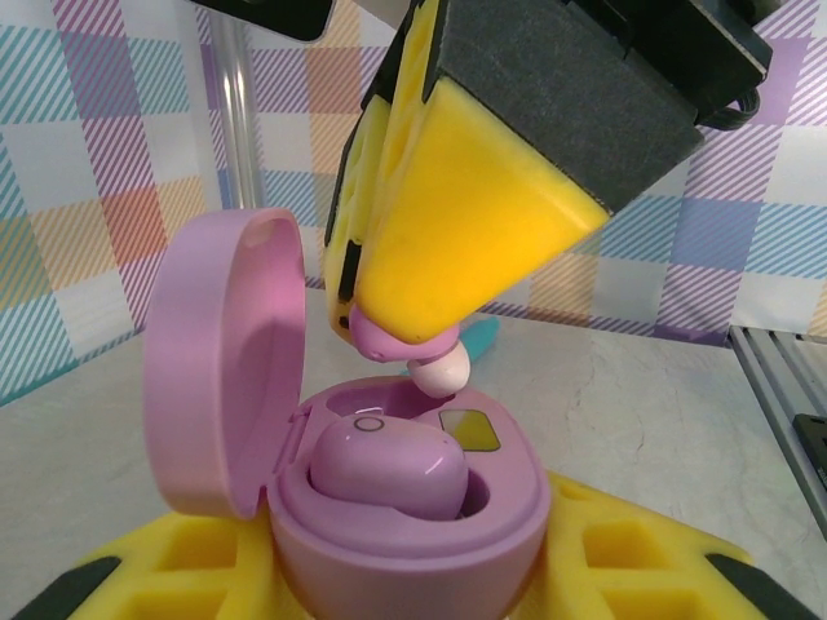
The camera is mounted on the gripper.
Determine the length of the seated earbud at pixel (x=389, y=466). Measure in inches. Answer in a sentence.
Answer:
Based on the photo, the length of the seated earbud at pixel (x=389, y=466) is estimated at 0.8 in.
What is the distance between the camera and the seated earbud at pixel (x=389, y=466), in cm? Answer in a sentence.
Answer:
From where the picture was taken, the seated earbud at pixel (x=389, y=466) is about 6.2 cm away.
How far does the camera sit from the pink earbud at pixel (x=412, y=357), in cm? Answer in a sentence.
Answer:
Looking through the camera, the pink earbud at pixel (x=412, y=357) is about 9.2 cm away.
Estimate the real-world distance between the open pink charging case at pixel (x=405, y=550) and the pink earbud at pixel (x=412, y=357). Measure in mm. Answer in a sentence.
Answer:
In the real scene, the open pink charging case at pixel (x=405, y=550) and the pink earbud at pixel (x=412, y=357) are separated by 42 mm, point to point.
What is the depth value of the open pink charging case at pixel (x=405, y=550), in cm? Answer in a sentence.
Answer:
Along the camera's viewing axis, the open pink charging case at pixel (x=405, y=550) is 5.4 cm out.
